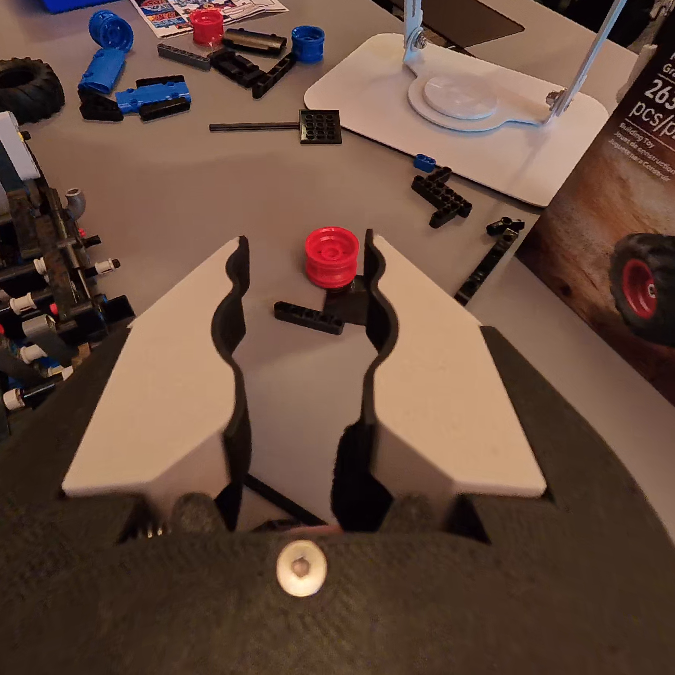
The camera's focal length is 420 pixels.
> hey which is further back, pixel [537, 233] or pixel [461, 425]
Pixel [537, 233]
> Along the viewing direction, how far away is pixel [276, 38]?
Around 350 mm
> Say the depth of pixel [212, 544].
Around 55 mm
